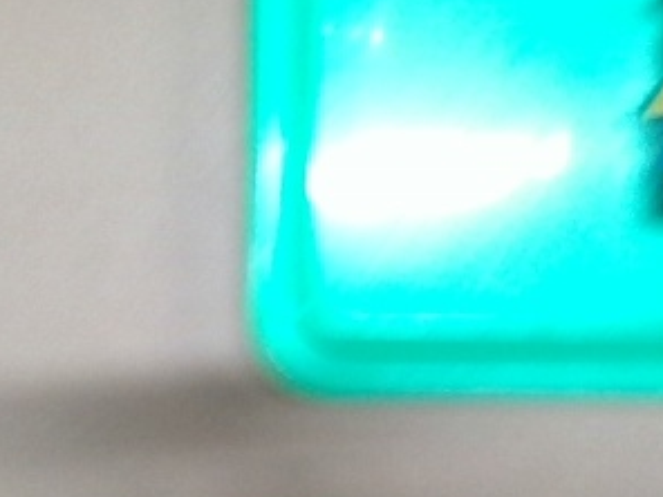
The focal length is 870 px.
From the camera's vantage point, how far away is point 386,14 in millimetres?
304

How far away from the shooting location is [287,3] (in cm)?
28.1

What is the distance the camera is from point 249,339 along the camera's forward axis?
0.978 ft

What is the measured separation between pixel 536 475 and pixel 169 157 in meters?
0.17

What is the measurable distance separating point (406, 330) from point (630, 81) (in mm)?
115

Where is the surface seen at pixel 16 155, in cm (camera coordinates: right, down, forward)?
(-10.8, -3.1, 29.8)

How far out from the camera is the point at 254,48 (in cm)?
27.8

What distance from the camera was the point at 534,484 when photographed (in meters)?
0.30

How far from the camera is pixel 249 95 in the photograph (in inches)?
11.83

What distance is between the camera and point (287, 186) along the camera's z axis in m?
0.28

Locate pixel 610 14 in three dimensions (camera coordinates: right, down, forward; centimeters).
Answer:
(9.5, -7.9, 30.8)

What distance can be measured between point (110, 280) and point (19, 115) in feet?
0.21

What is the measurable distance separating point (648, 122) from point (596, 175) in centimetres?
2.5

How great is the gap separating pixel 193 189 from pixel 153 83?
38mm

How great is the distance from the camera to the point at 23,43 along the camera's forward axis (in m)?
0.30

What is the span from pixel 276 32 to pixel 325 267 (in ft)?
0.26

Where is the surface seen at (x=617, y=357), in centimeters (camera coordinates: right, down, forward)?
(9.5, 3.6, 28.8)

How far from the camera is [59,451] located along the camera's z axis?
29.4 cm
